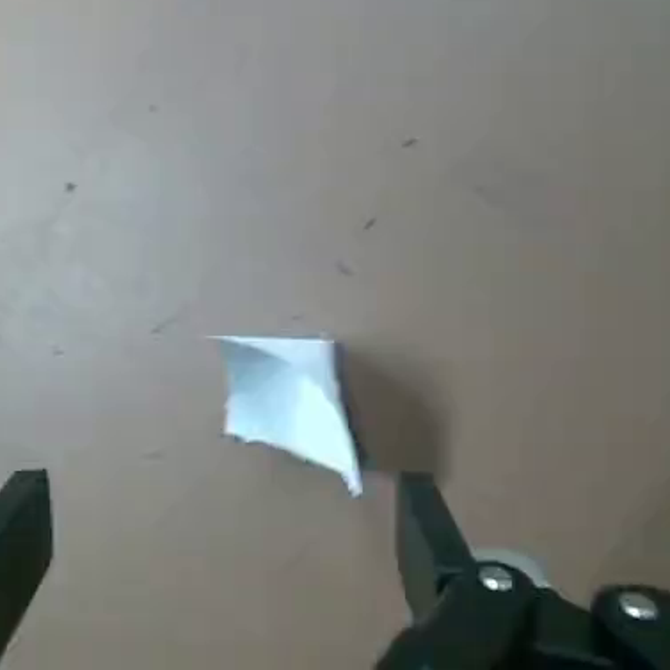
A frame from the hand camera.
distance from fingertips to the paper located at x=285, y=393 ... 4 inches
